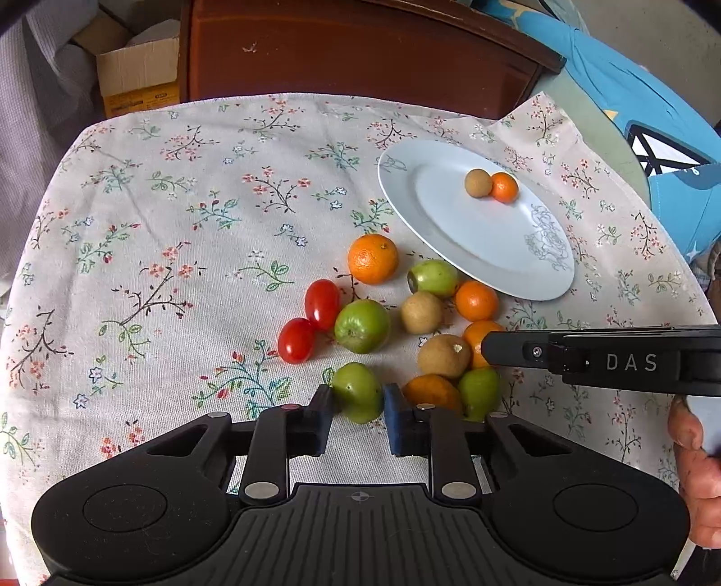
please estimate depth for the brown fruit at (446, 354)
17.6 cm
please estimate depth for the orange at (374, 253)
20.1 cm
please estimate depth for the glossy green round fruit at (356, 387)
15.2 cm
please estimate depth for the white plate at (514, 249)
27.0 cm
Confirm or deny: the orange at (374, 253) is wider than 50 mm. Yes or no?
No
